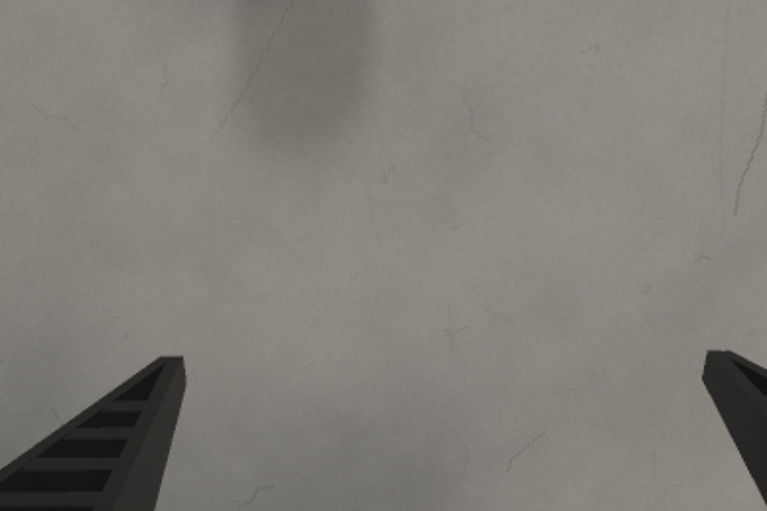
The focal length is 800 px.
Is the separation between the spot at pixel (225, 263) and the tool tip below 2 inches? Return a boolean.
False
